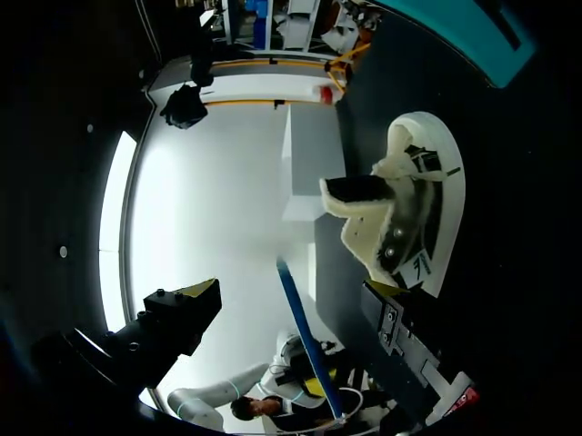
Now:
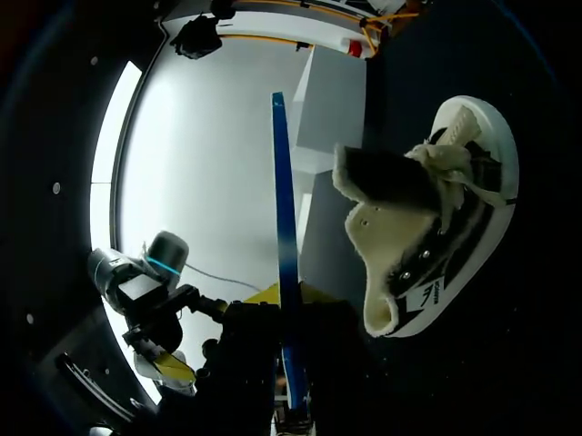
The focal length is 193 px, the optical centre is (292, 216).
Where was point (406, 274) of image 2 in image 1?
[390, 251]
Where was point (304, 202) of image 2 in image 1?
[309, 253]
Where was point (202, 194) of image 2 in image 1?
[210, 259]
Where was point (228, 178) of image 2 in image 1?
[233, 241]
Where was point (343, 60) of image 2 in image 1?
[317, 110]
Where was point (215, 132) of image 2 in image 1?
[213, 198]
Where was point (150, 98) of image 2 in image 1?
[147, 168]
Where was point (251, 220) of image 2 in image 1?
[261, 278]
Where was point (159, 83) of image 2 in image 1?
[154, 153]
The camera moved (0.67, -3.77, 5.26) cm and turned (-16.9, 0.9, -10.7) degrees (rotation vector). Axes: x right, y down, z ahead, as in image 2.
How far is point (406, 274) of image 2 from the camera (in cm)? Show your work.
Same point in image 1: (390, 251)
Lens distortion: too large to triangulate
Estimated depth ≈ 10.5 cm
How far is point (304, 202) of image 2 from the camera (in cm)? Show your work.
Same point in image 1: (309, 253)
Lens distortion: small
Without the rotation = (309, 253) rotated by (16.9, -0.9, 10.7) degrees = (304, 198)
Parallax in y = 198 - 202 = -4 px, too small to triangulate
Estimated depth ≈ 153.7 cm
